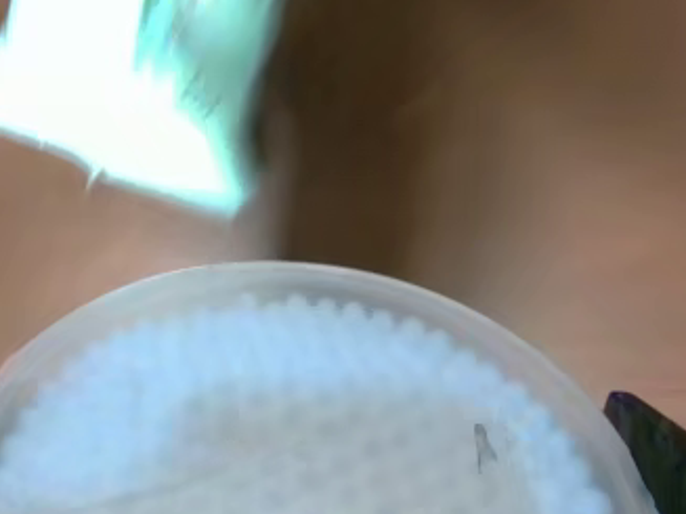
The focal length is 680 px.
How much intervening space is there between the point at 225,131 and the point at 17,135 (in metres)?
0.075

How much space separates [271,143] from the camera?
7.53 inches

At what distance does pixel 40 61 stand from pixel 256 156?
0.204 feet

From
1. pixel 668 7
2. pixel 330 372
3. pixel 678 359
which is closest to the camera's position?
pixel 330 372

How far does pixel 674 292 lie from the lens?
0.192 metres

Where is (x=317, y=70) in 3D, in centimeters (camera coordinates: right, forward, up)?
(-0.7, 18.6, 5.2)

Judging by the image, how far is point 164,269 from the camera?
0.662 feet

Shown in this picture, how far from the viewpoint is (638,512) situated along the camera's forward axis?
0.261 ft

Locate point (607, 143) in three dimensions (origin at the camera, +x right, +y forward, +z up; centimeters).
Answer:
(7.0, 18.5, 3.1)

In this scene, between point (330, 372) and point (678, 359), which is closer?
point (330, 372)

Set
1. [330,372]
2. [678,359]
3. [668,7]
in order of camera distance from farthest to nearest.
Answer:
[678,359], [668,7], [330,372]

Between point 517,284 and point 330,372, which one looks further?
point 517,284

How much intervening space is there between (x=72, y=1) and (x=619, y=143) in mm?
144

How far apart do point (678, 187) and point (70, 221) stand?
17.3 cm

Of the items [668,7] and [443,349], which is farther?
[668,7]

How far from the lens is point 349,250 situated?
0.196 metres

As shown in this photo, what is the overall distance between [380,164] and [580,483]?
0.124 m

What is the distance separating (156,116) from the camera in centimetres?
16.3

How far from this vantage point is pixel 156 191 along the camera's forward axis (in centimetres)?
19.7

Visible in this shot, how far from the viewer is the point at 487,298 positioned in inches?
7.74

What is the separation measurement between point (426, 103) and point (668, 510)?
0.129 m

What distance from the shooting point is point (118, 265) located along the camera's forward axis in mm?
203

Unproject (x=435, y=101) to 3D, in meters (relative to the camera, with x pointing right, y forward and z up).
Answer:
(0.025, 0.186, 0.043)
